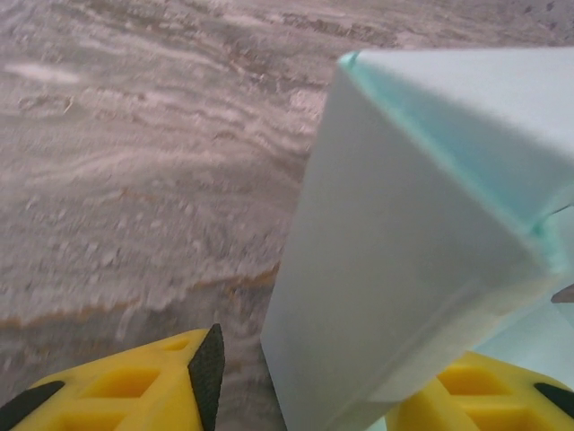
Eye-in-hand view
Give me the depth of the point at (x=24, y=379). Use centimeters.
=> 10.3
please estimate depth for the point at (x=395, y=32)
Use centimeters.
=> 35.2
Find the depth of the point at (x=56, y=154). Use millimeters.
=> 153
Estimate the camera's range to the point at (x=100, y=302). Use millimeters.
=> 121
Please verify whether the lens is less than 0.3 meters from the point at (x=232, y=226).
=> Yep
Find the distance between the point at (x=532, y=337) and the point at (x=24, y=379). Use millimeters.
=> 197
